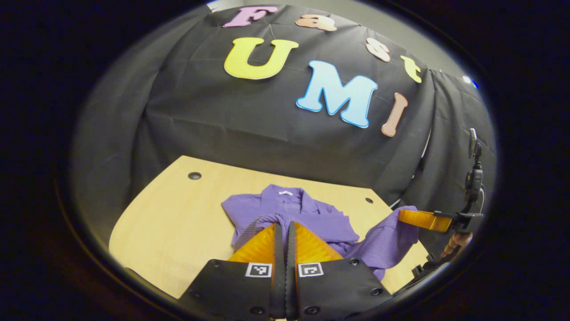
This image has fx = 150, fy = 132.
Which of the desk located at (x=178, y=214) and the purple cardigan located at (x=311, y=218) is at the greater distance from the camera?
The purple cardigan
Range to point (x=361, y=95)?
Around 59.2 cm
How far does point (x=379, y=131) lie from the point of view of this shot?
Around 70.1 cm
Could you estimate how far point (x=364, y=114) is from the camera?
Around 64.3 cm
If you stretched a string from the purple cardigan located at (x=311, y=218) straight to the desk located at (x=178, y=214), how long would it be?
Around 42.8 cm
